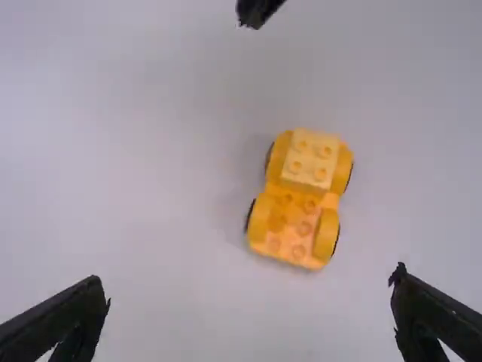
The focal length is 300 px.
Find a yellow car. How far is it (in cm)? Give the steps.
Location: (305, 204)
Edge pixels: (284, 262), (316, 132)
Apparent size = sqrt((316 - 284)^2 + (262 - 132)^2) = 134 px
Physical size: about 8.8 cm
Distance from the camera = focal length * physical size / apparent size = 300 * 8.8 / 134 = 19.7 cm
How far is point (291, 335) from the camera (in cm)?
19.0
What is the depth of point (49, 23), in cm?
31.0
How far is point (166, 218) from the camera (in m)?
0.22
